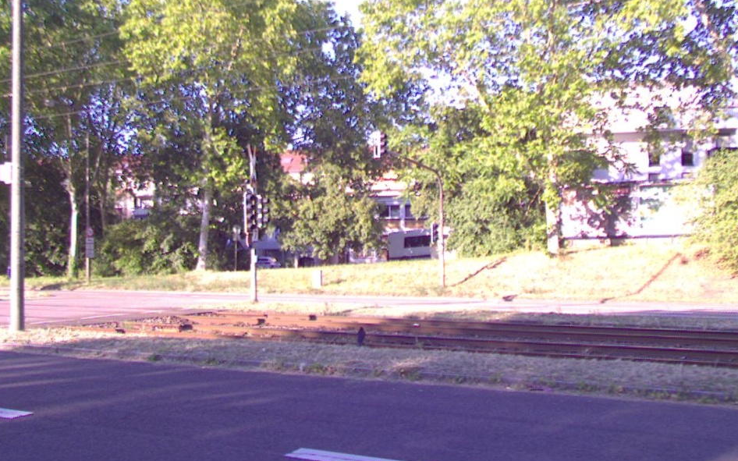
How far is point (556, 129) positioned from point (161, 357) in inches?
1219

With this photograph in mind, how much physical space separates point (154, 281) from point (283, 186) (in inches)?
369

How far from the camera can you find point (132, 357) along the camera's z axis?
11.2 meters

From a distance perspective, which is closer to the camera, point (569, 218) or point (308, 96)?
point (569, 218)

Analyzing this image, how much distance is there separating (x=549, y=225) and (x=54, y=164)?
4196 cm

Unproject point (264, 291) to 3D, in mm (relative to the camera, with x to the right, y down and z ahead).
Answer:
(-4973, 2835, 37260)

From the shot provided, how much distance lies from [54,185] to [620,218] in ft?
142

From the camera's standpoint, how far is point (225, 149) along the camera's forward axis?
44.0m

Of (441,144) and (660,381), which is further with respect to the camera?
(441,144)

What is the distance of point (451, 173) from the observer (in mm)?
40459

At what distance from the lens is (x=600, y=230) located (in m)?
40.8

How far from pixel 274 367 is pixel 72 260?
43175 mm

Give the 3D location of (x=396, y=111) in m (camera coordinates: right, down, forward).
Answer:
(1.70, -6.97, 47.35)

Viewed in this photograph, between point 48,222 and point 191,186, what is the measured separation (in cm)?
2118

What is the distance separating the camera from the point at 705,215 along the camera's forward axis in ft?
103

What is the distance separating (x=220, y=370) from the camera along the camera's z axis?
10267 mm

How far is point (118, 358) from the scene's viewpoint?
1134 centimetres

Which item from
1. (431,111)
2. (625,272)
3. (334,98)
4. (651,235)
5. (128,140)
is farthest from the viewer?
(128,140)

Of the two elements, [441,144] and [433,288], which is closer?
[433,288]

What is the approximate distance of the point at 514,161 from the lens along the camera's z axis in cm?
3452

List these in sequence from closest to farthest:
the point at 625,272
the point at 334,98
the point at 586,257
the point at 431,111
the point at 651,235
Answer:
the point at 625,272 → the point at 586,257 → the point at 651,235 → the point at 431,111 → the point at 334,98

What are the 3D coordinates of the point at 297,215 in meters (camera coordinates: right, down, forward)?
(-4.20, -0.84, 45.98)

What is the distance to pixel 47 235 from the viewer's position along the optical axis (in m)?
58.9
